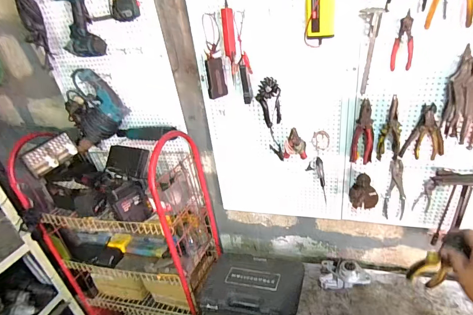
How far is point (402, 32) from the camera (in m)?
0.831
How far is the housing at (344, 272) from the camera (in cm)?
126.6
